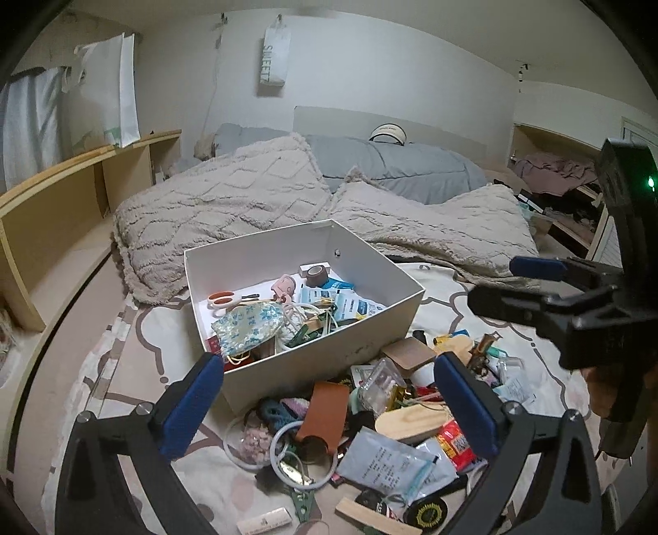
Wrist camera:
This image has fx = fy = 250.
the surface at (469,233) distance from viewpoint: 24.3 inches.
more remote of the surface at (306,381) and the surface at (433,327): The surface at (433,327).
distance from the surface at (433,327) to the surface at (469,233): 13.6 inches.
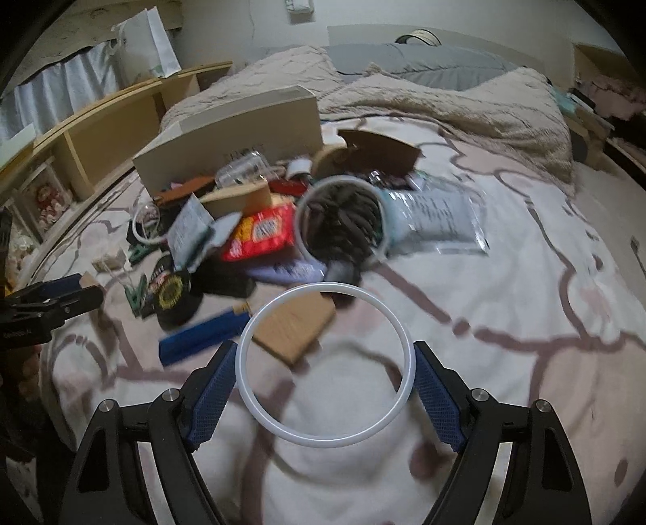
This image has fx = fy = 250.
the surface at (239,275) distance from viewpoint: 8.0 inches.
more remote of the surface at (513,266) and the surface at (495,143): The surface at (495,143).
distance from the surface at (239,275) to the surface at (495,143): 19.6 inches.
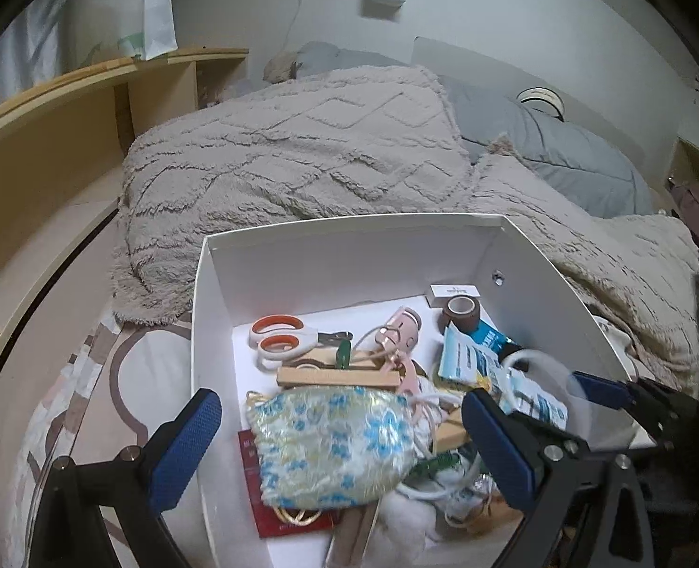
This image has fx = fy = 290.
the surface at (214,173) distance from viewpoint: 11.9 inches.
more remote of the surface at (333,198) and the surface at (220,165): The surface at (333,198).
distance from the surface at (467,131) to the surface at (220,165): 21.8 inches.
